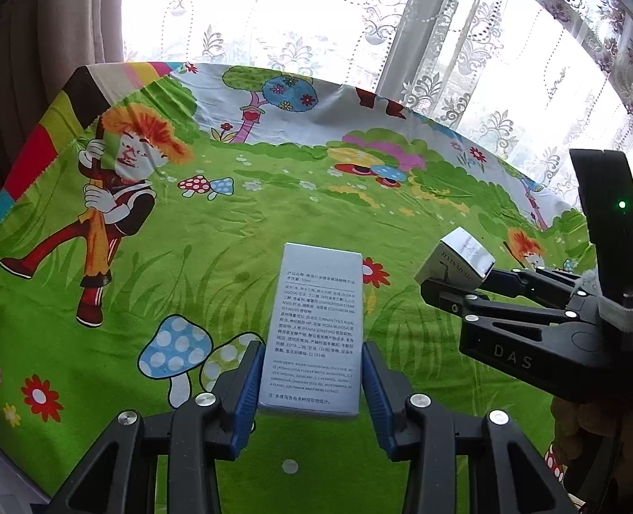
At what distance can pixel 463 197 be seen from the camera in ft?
1.314

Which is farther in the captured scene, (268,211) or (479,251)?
(268,211)

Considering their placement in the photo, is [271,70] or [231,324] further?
[271,70]

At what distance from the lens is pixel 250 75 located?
0.411 metres

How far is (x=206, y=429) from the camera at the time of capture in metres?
0.064

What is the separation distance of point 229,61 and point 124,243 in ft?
1.448

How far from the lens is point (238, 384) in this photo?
3.34 inches

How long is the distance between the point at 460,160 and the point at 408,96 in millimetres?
170

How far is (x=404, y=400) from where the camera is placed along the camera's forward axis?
7.6cm

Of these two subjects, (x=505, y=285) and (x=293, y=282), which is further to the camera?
(x=505, y=285)

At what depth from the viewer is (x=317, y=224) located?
27.0 centimetres

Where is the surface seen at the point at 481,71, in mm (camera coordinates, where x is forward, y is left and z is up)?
(398, -347, 397)

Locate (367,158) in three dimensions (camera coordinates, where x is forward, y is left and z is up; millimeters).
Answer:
(399, -78, 153)

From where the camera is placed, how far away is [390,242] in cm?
28.0

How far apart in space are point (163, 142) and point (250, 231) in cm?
17.8

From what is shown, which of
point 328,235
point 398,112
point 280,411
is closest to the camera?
point 280,411

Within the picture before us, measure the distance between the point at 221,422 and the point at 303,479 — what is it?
104mm

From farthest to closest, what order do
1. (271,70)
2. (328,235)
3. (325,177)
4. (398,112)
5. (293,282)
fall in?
(398,112), (271,70), (325,177), (328,235), (293,282)

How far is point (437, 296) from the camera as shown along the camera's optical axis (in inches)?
6.83

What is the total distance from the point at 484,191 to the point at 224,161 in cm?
44.0

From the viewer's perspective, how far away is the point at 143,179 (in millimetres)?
248

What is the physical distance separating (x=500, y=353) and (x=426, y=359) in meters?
0.110

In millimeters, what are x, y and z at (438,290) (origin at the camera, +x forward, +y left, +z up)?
(173, -83, -22)
